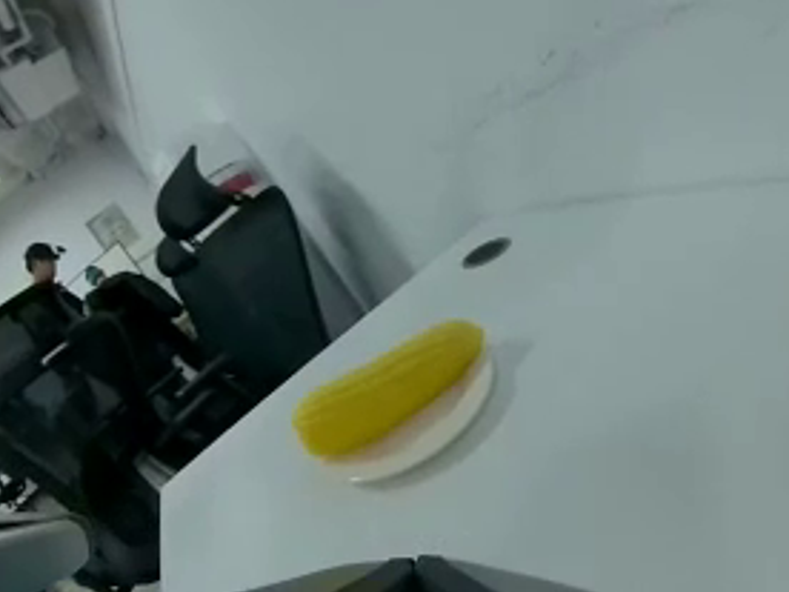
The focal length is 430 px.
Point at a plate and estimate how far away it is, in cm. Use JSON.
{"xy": [447, 421], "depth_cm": 30.9}
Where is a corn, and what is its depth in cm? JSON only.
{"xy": [370, 398], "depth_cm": 32.5}
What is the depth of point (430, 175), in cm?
75.5
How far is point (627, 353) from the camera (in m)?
0.27
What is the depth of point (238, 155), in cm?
139.9
